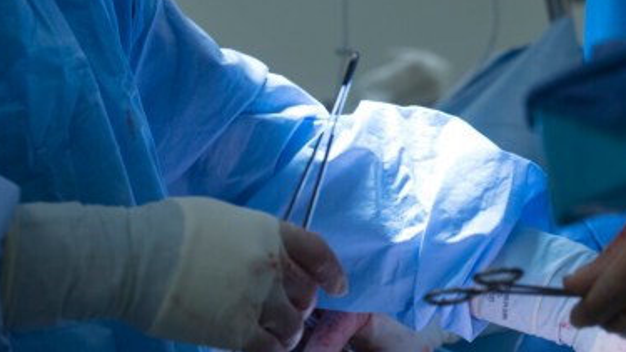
### How far is the latex glove at (167,272) from where the picture was taken? (Unit: inches) Format: JSON
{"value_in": 36.4}

